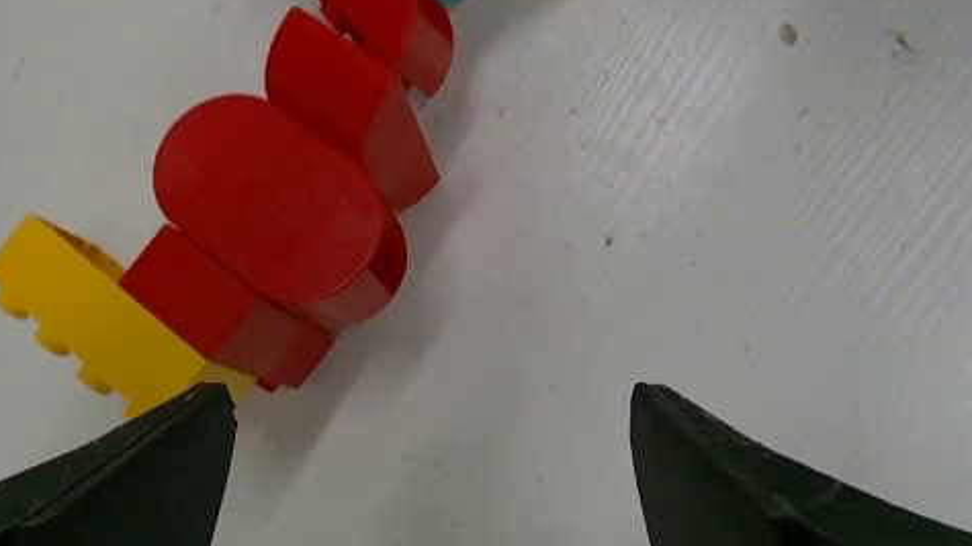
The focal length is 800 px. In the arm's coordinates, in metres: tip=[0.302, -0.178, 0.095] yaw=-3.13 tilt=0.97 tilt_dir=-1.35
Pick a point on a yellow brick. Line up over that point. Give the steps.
Yellow brick: pixel (52, 277)
Where the gripper would land: (525, 383)
Error right in the image: about -0.102 m
Error up in the image: about 0.029 m
Image right, in the arm's axes = (cos(yaw), sin(yaw)) = (cos(-3.13), sin(-3.13)) = (-1.000, -0.012)
Image up, in the arm's axes = (-sin(yaw), cos(yaw)) = (0.012, -1.000)
Move = error right * image right + error up * image up = -0.102 * (-1.000, -0.012) + 0.029 * (0.012, -1.000) = (0.102, -0.028) m
Goal = tip + move = (0.302, -0.178) + (0.102, -0.028) = (0.404, -0.206) m
Distance to move = sqrt(0.102^2 + (-0.028)^2) = 0.106 m
Lined up already (within 0.02 m)? 0.106 >= 0.02, so no
